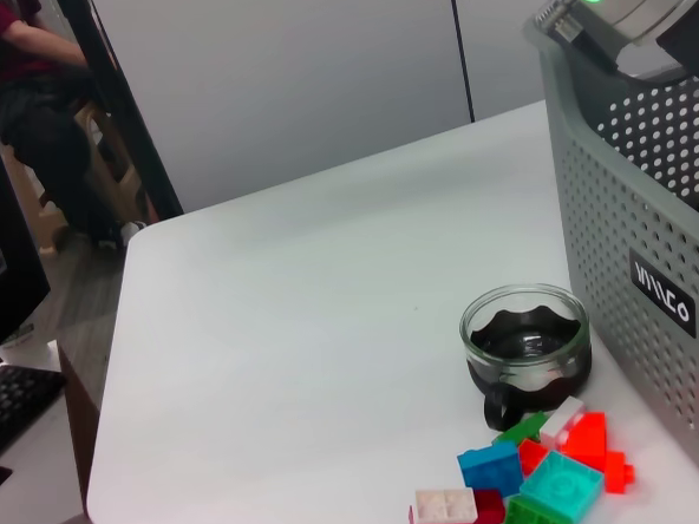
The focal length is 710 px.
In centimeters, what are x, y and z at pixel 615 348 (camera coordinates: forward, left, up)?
(42.4, -15.8, -5.2)

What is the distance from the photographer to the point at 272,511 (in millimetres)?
421

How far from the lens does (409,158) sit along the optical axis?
757 millimetres

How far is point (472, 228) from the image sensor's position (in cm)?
61.3

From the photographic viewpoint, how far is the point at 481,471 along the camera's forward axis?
0.376 meters

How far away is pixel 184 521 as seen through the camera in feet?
1.420

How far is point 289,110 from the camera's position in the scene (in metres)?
0.864

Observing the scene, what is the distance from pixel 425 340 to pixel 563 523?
18.1 centimetres

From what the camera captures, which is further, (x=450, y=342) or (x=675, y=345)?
(x=450, y=342)

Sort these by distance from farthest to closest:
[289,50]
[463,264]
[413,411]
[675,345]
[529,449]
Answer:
[289,50]
[463,264]
[413,411]
[529,449]
[675,345]

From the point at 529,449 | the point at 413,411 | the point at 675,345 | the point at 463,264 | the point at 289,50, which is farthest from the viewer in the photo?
the point at 289,50

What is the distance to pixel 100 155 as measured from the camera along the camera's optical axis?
97.54 inches

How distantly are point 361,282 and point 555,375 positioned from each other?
218 millimetres

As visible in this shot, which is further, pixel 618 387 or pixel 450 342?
pixel 450 342

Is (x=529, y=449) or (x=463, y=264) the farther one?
(x=463, y=264)

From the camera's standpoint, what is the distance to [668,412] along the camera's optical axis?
0.372 metres

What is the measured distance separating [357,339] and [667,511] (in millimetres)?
241

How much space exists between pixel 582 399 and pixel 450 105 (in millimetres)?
548

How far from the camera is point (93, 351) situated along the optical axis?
2018 millimetres

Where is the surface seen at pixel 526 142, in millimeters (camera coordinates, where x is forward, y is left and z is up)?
(718, -178, 121)

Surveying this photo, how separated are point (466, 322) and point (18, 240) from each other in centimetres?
68.0

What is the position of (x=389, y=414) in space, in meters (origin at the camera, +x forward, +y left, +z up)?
(0.459, -0.025, -0.098)

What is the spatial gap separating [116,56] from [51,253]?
78.75 inches
